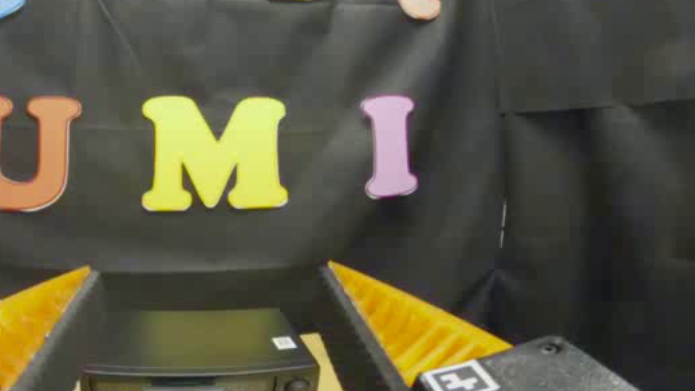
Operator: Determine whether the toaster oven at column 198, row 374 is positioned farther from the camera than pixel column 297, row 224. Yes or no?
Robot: No.
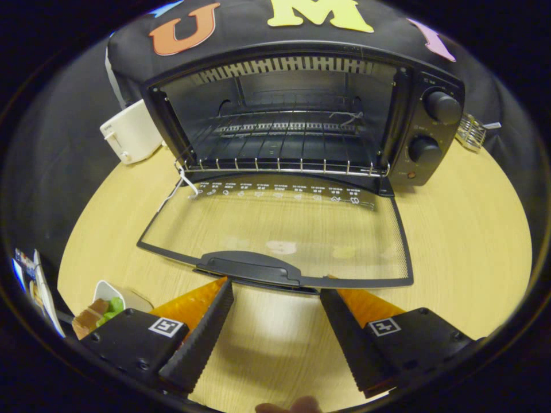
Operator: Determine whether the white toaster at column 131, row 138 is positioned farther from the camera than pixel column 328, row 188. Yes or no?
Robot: Yes.
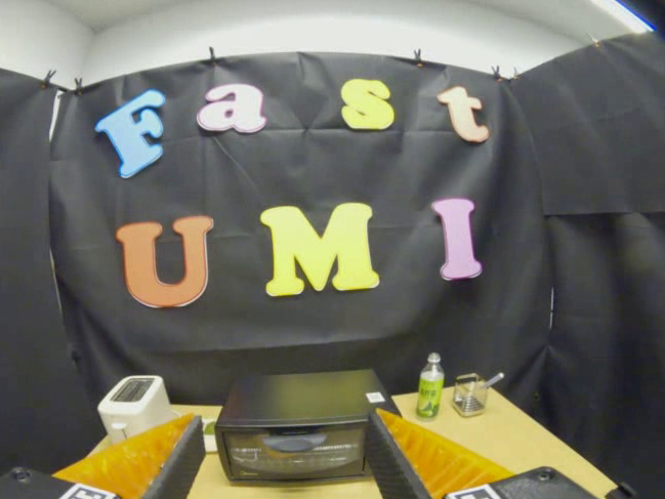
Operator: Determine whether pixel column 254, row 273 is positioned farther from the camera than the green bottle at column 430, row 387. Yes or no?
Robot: Yes.
